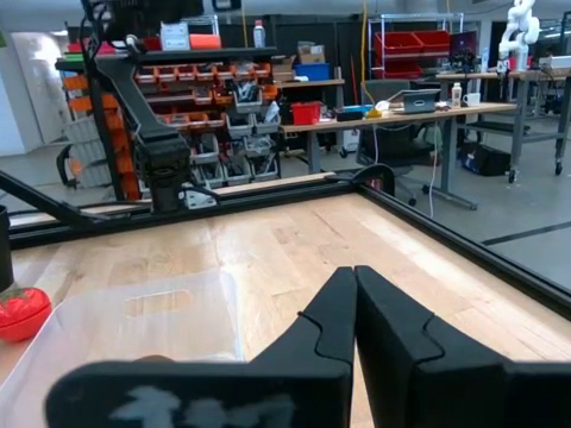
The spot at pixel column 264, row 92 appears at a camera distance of 7 feet.
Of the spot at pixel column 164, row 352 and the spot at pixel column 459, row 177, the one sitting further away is the spot at pixel column 459, row 177.
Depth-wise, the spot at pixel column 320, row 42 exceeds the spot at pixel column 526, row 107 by 3 feet.
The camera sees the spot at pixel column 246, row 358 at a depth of 1 foot.
